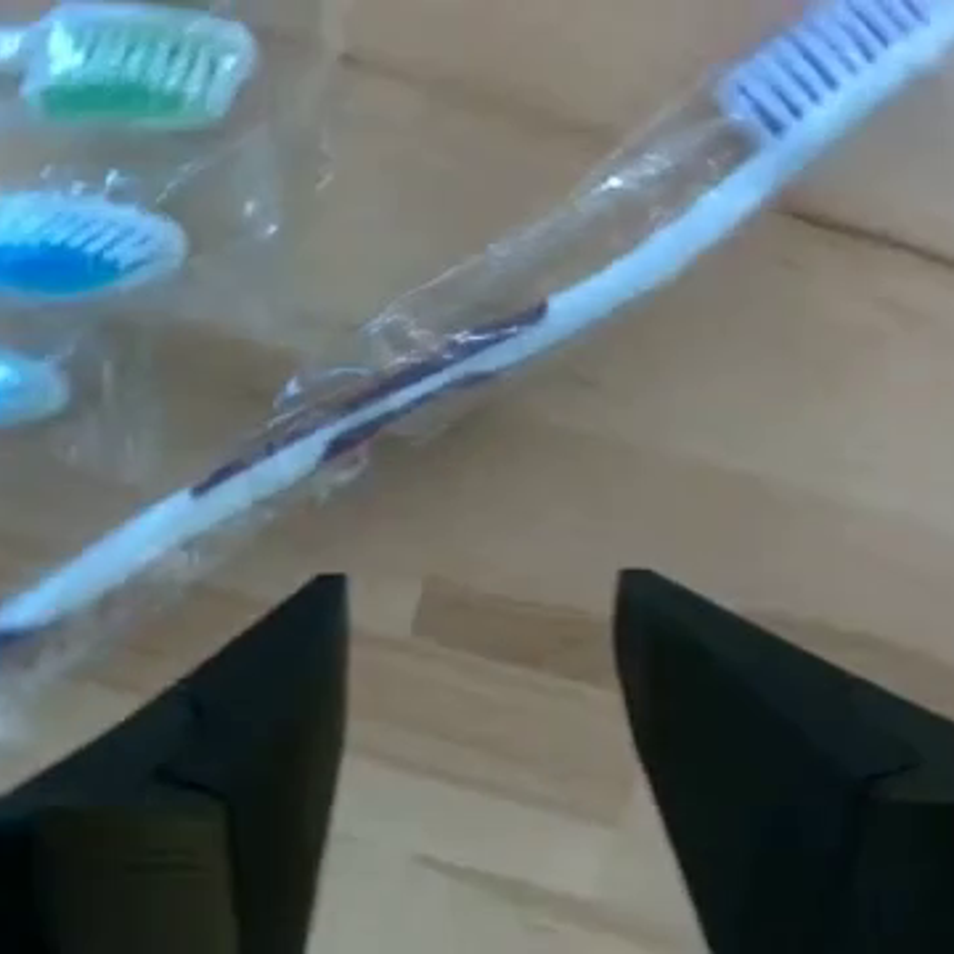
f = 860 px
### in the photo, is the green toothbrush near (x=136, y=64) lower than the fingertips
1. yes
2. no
2.

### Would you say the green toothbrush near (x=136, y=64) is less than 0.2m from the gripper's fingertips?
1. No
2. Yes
2.

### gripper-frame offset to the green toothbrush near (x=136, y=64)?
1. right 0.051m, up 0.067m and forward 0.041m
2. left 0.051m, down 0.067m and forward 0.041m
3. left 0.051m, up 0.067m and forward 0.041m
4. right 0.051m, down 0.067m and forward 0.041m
3.

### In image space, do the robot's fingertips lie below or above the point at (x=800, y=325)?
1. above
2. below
2.

